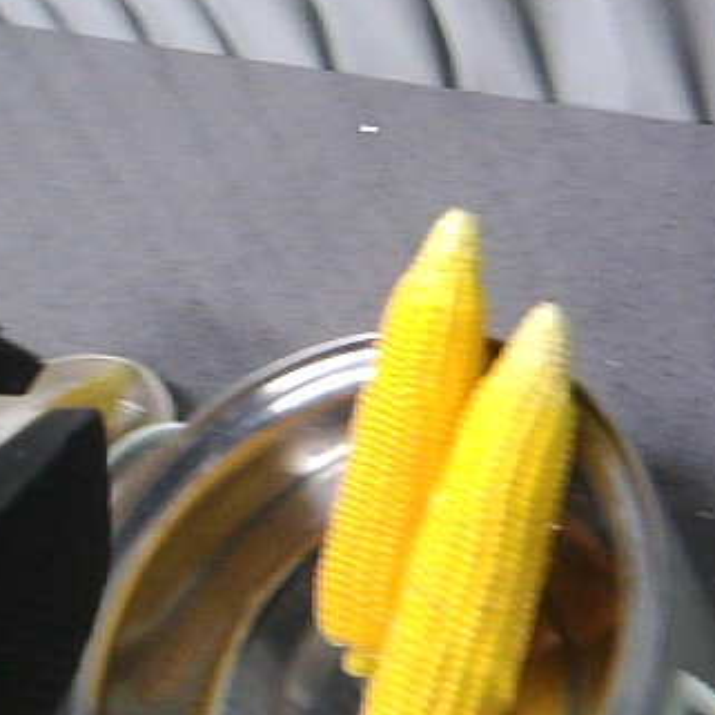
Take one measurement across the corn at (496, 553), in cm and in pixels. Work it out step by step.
Real size ≈ 4.7 cm
Edges: (421, 529), (547, 569)
Apparent size = √((547 − 421)² + (569 − 529)²) = 132 px
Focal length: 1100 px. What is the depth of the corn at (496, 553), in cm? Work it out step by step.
Distance from the camera = focal length × real size / apparent size = 1100 × 4.7 / 132 = 39.2 cm
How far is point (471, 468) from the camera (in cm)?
40.3
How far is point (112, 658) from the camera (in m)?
0.42
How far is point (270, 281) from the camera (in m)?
0.76
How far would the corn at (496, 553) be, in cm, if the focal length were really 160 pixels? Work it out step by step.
Distance from the camera = focal length × real size / apparent size = 160 × 4.7 / 132 = 5.7 cm
